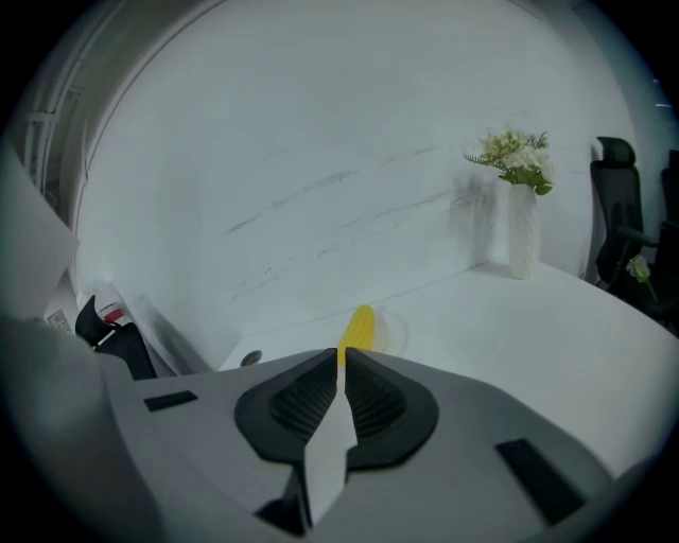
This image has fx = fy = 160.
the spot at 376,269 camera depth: 38.8 centimetres.
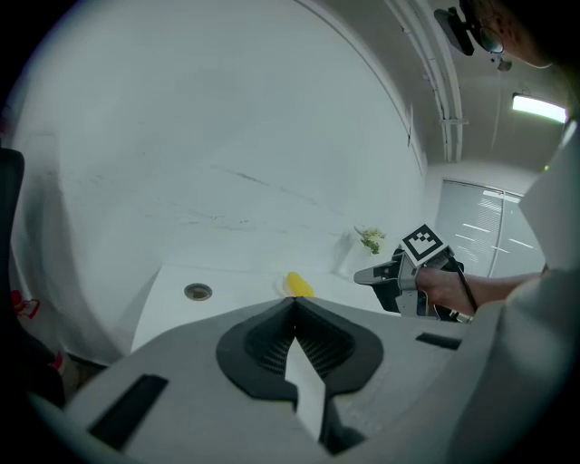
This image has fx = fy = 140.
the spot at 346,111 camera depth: 50.7 centimetres.
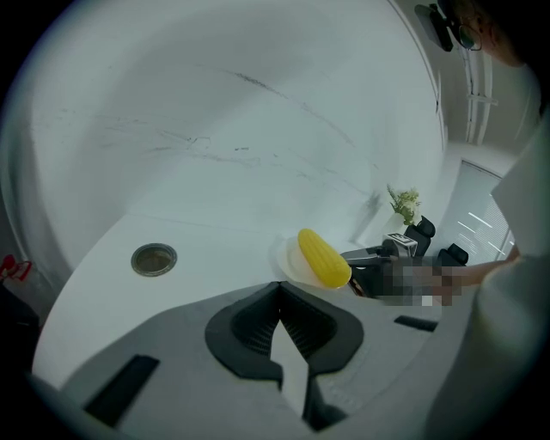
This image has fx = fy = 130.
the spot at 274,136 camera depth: 23.9 centimetres.
